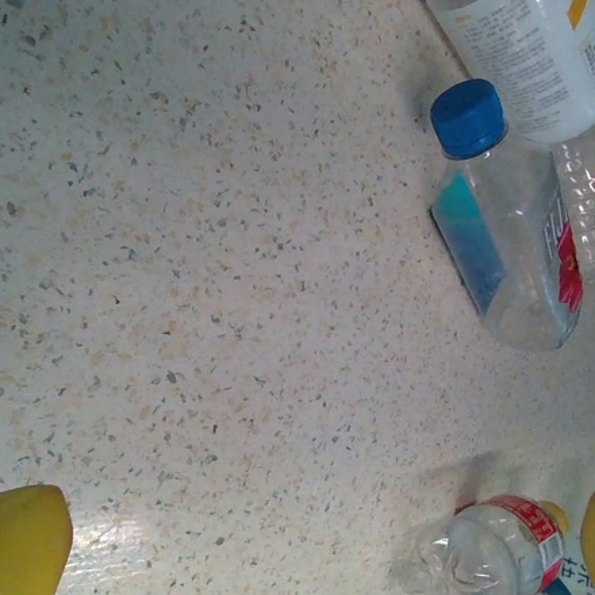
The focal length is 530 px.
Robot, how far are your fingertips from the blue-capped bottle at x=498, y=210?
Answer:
20 cm
